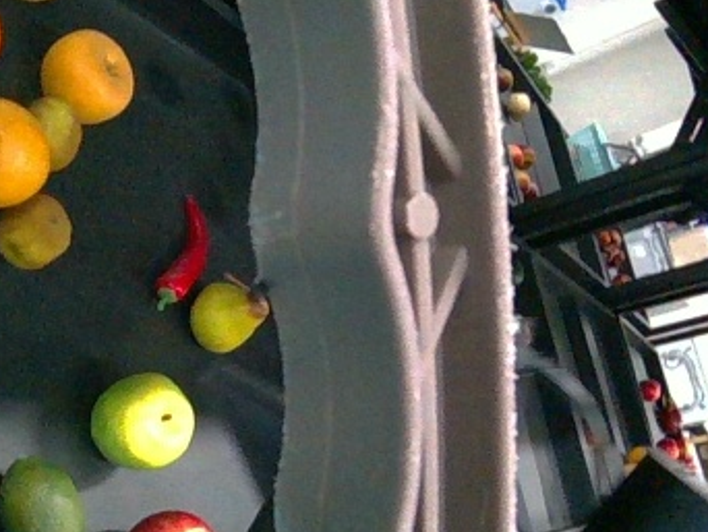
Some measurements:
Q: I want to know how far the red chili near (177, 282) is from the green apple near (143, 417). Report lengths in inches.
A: 7.3 in
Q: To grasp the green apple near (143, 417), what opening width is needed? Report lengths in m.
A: Approximately 0.078 m.
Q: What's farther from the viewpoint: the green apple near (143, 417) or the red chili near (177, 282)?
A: I'd go with the red chili.
